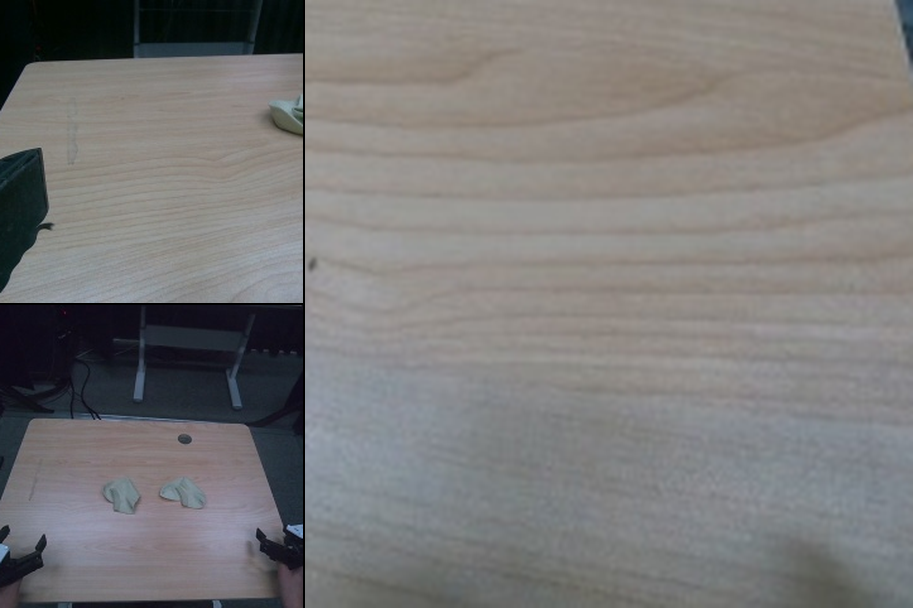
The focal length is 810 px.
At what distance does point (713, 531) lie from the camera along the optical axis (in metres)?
0.12

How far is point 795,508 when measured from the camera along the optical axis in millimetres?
126

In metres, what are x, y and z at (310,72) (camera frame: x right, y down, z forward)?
(-0.068, -0.053, 0.176)

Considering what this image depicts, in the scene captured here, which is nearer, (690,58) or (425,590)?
(425,590)

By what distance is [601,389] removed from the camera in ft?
0.44

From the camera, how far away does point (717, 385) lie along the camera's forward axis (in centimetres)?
13.7

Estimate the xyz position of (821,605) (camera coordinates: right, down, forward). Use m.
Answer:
(0.029, 0.042, 0.118)

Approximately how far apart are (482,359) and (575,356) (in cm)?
1.6

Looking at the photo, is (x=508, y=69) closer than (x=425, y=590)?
No

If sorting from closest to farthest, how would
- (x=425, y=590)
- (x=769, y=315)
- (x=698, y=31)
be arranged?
1. (x=425, y=590)
2. (x=769, y=315)
3. (x=698, y=31)

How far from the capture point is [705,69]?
7.27 inches

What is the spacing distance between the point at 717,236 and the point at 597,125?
0.124ft

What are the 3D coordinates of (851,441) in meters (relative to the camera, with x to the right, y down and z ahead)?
(0.038, 0.022, 0.133)

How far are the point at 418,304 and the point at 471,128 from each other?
0.150 ft

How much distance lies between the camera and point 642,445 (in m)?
0.13

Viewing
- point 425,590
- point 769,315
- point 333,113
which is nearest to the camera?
point 425,590

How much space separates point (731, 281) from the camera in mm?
150

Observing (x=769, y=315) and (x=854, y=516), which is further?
(x=769, y=315)

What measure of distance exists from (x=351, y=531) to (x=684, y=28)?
137 mm

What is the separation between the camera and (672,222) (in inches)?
6.20

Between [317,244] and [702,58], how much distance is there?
0.317 feet

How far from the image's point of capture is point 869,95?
0.18 meters

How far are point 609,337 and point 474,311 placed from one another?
0.95 inches
